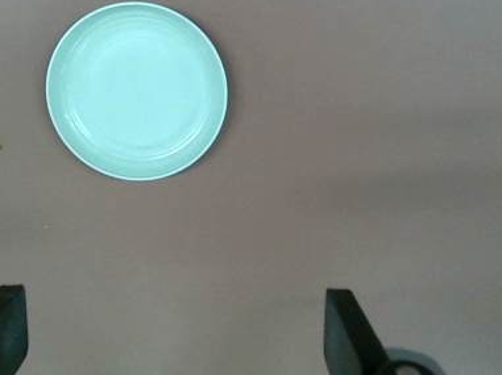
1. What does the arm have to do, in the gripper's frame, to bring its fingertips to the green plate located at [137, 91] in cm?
7.2 centimeters to the left; 3.8 centimeters up; 42.1 centimeters forward
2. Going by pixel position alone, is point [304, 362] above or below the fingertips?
below
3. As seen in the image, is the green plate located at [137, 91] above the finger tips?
yes
